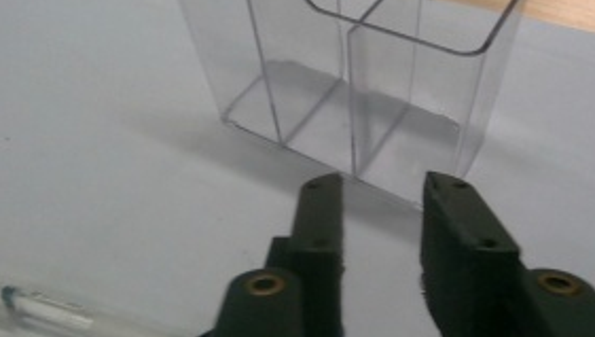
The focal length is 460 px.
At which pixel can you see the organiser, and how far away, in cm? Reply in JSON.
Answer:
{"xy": [361, 49], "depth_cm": 15.3}

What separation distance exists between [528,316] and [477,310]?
0.44 inches

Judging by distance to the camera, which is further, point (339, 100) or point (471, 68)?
point (339, 100)

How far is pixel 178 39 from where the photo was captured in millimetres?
299

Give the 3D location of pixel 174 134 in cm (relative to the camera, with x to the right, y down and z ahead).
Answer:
(-6.3, -1.7, 24.6)

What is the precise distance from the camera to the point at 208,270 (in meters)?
0.194

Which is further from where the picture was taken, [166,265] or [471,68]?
[166,265]

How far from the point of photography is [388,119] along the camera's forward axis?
0.170 m

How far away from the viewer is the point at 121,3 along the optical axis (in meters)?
0.332

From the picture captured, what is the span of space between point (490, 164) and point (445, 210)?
0.457ft

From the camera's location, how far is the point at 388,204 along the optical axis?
0.204 meters

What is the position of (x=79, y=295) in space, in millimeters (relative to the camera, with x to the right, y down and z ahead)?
(-88, 52, 194)

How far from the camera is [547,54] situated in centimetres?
25.3

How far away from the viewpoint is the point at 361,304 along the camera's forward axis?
0.579 ft

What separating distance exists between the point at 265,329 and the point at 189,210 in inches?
6.30

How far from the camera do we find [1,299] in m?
0.198

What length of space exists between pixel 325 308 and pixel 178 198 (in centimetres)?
15.6
